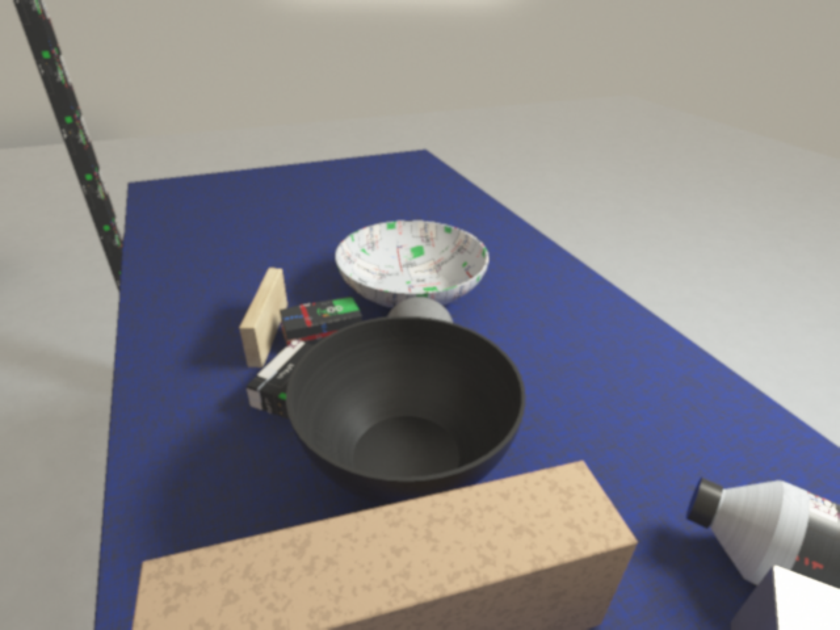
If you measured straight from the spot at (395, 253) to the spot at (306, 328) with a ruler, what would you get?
0.194 m.
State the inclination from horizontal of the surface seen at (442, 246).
50°.
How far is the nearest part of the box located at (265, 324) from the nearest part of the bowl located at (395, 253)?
0.059 m.
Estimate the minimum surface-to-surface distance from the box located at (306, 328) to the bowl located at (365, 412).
0.091 m.
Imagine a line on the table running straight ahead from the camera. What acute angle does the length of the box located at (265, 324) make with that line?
0°.
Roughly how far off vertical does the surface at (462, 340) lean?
9°.
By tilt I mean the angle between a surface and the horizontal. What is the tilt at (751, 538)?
68°.
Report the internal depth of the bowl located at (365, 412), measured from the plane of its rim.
0.074 m.
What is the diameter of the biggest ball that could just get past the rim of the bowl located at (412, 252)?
0.168 m.
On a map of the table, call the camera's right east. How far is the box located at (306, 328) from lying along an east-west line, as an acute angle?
21°.
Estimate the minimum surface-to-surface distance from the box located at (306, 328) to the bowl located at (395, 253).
0.008 m.
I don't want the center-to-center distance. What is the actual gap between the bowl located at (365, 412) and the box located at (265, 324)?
0.099 m.
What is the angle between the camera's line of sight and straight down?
55°.
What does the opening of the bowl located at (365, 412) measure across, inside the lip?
0.159 m.
